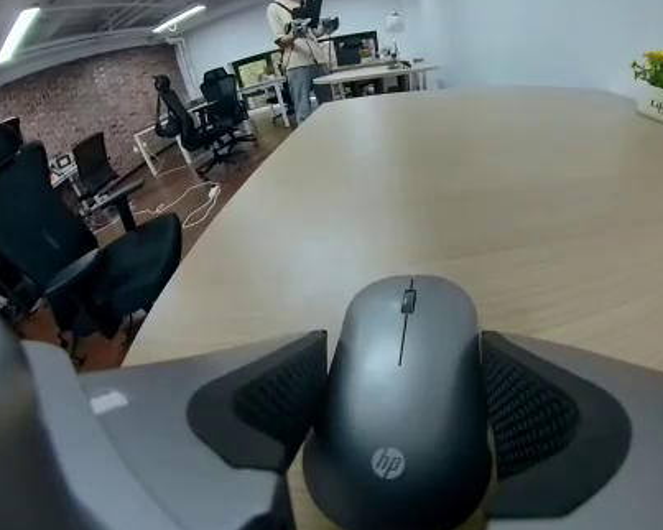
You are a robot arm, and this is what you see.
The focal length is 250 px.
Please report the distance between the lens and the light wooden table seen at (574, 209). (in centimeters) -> About 13.7cm.
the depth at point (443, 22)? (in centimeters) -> About 182.2cm.
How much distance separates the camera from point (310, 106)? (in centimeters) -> About 218.8cm.
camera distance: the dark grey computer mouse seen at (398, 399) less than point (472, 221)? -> Yes.
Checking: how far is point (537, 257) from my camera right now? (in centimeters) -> About 12.7cm.
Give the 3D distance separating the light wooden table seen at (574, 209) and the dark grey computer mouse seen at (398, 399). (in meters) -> About 0.204m.
